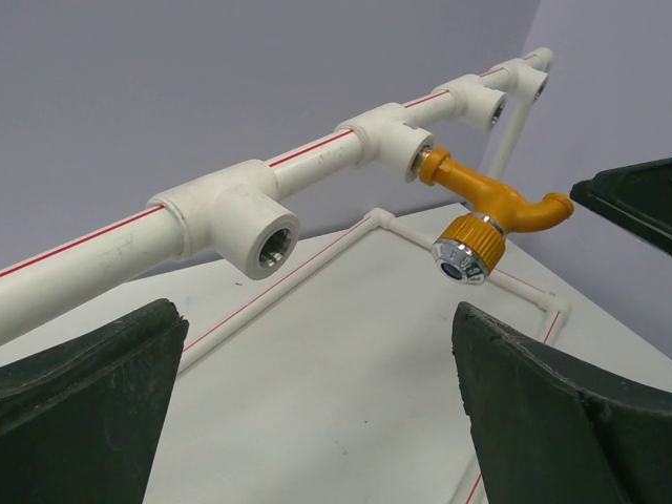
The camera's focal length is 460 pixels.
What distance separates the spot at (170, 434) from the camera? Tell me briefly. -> Estimated at 51.5 cm.
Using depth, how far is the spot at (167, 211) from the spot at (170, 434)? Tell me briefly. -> Close to 42.0 cm.
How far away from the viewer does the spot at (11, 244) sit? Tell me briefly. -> That's 57.1 cm.
